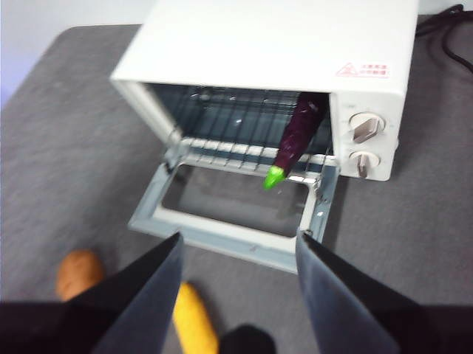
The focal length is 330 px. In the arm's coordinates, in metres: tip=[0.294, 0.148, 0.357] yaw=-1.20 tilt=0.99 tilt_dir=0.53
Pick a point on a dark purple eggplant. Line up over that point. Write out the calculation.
Dark purple eggplant: at (299, 130)
Where the gripper would land: (303, 352)
Error right in the image ≈ 0.028 m
Error up in the image ≈ 0.236 m
Image right, in the arm's axes = (cos(yaw), sin(yaw)) = (cos(-1.20), sin(-1.20)) = (0.362, -0.932)
Image up, in the arm's axes = (-sin(yaw), cos(yaw)) = (0.932, 0.362)
Move = error right × image right + error up × image up = 0.028 × (0.362, -0.932) + 0.236 × (0.932, 0.362) = (0.230, 0.059) m
New position = tip + move = (0.294, 0.148) + (0.230, 0.059) = (0.524, 0.207) m
Distance to move = √(0.230² + 0.059²) = 0.237 m
Lined up before the move (within 0.02 m)? 0.237 ≥ 0.02, so no
